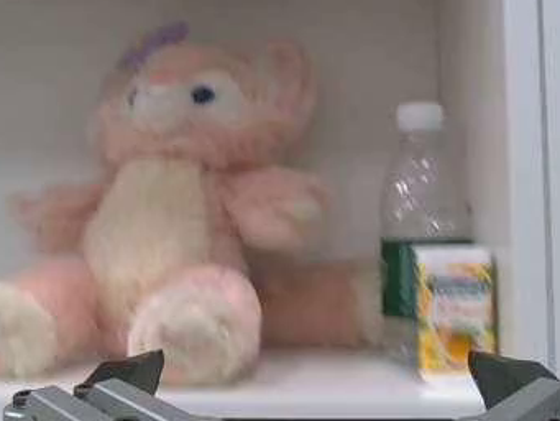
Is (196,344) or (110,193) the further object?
(110,193)

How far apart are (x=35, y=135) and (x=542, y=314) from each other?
47.8 centimetres

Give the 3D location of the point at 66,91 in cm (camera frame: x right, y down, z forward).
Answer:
(-20.2, -11.2, 60.9)

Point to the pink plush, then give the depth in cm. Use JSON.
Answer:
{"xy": [163, 229], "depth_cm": 45.5}

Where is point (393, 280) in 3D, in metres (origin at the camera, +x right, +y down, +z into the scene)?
(0.077, 0.047, 0.434)

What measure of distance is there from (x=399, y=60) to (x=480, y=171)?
0.678 ft

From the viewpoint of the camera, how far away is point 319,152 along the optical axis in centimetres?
58.2

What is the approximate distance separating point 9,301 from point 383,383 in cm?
23.1

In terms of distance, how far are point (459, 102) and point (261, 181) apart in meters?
0.157

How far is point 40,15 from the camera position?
0.615m

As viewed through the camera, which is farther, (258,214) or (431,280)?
(258,214)

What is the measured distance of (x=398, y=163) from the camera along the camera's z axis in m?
0.452

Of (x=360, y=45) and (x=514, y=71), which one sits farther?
(x=360, y=45)

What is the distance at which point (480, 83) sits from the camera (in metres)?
0.405

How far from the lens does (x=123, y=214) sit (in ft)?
1.536

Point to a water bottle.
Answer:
(421, 212)

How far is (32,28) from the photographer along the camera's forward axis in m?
0.615

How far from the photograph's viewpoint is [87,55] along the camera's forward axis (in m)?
0.609

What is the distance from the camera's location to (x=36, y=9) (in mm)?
616

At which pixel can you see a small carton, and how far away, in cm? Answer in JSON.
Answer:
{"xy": [454, 308], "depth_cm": 36.4}
